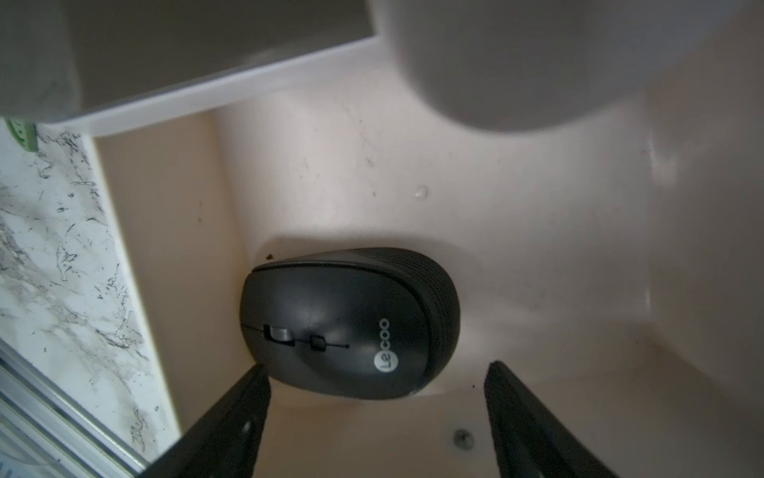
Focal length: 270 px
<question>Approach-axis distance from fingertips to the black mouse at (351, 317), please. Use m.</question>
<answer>0.020 metres.</answer>
